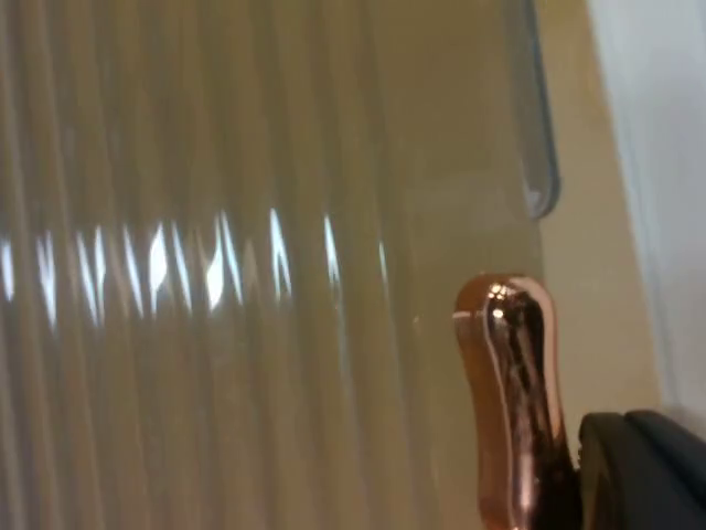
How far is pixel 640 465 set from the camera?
0.395 ft

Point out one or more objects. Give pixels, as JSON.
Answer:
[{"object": "copper handle", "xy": [514, 398]}]

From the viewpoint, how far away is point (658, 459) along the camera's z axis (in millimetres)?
121
